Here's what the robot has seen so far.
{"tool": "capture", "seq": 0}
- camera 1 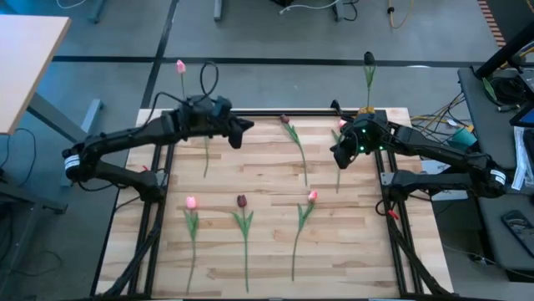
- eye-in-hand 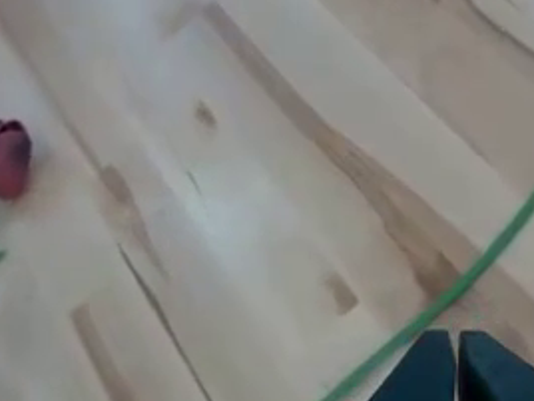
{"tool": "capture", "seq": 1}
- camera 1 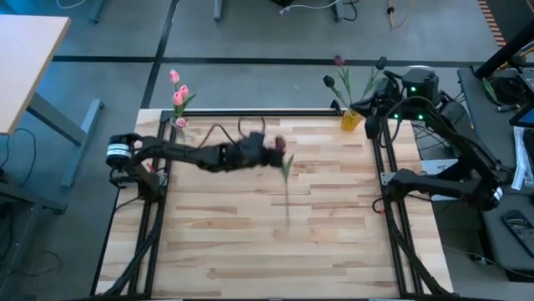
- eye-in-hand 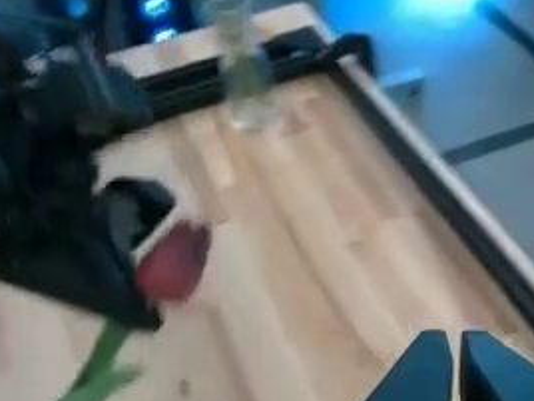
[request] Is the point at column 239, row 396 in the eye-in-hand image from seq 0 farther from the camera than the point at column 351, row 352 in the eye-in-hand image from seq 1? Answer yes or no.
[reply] No.
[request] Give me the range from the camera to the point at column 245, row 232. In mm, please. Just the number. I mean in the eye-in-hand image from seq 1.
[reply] 653
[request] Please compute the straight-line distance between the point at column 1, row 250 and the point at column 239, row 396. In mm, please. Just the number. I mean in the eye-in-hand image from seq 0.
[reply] 195
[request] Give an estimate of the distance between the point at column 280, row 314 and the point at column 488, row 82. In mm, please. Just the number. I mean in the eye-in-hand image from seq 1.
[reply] 1858
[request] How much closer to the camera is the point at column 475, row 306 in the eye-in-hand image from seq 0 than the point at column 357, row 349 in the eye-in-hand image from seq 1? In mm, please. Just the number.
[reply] 257
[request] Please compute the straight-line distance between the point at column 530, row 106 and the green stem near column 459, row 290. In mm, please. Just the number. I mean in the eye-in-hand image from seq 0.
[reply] 95
